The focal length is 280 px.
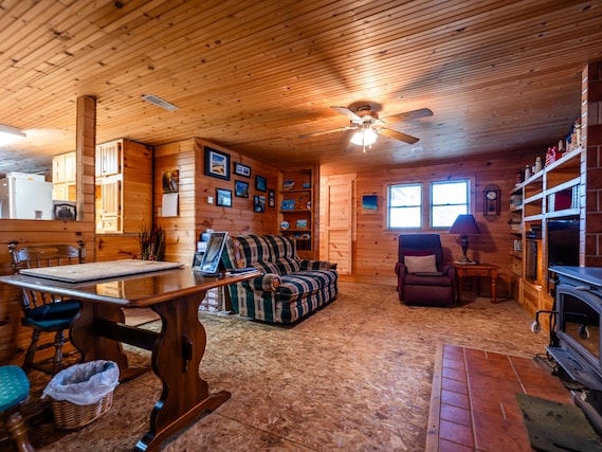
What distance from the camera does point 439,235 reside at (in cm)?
484

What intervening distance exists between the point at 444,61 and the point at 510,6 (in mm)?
559

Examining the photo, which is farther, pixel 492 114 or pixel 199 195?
pixel 199 195

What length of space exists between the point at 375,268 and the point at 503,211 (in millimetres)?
2512

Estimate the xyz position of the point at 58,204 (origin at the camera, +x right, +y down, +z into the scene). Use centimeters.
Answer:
(-230, -20, 273)

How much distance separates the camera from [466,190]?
4956mm

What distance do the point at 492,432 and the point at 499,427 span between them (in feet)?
0.22

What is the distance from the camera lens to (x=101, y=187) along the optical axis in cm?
435

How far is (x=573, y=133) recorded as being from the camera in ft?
7.70

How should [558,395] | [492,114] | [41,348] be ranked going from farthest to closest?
[492,114] → [41,348] → [558,395]

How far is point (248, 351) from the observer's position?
250 centimetres

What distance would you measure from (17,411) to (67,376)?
1.80 feet

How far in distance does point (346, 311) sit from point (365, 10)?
10.5 ft

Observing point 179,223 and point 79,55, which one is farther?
point 179,223

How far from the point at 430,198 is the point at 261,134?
341 centimetres

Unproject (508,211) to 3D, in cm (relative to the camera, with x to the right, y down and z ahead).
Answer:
(360, -26, 461)

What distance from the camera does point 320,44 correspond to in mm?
1979

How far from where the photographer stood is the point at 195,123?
3561 millimetres

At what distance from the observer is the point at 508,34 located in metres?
1.79

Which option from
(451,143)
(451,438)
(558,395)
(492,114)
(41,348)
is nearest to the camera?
(451,438)

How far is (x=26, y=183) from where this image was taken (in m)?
4.18

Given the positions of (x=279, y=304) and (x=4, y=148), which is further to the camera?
(x=4, y=148)

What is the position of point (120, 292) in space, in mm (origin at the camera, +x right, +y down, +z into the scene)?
(-769, 285, 1216)
